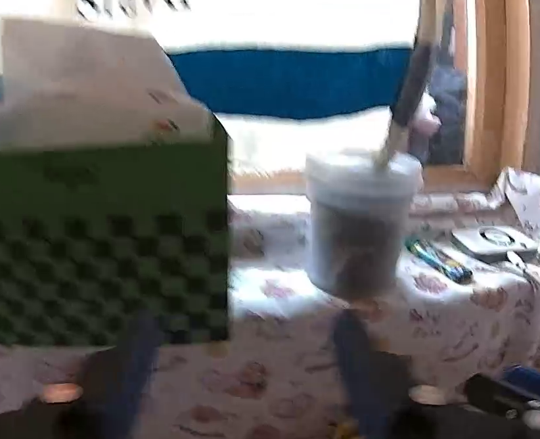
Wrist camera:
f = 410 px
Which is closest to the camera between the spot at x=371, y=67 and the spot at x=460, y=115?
the spot at x=371, y=67

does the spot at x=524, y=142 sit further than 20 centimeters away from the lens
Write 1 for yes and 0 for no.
1

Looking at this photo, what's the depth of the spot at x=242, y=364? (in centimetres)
28.7 centimeters

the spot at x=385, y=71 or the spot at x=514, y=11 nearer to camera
the spot at x=385, y=71

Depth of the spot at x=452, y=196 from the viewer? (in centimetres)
43.3 centimeters

